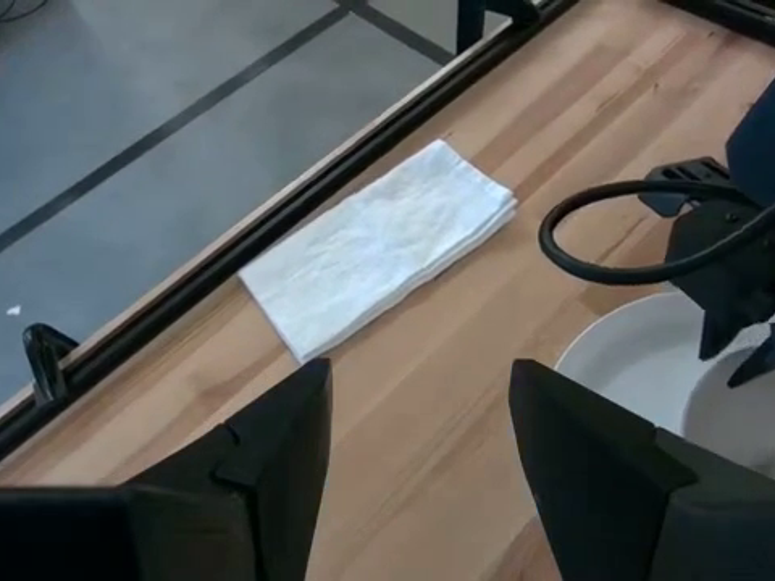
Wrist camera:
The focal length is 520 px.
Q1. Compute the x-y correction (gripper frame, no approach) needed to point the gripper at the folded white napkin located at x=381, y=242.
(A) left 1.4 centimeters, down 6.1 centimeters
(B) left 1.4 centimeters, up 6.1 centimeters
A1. A

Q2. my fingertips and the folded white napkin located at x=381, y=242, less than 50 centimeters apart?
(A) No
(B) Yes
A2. B

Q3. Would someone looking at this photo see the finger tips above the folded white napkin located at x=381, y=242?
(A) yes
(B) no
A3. B

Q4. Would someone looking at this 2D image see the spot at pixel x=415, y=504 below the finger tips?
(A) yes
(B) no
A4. A

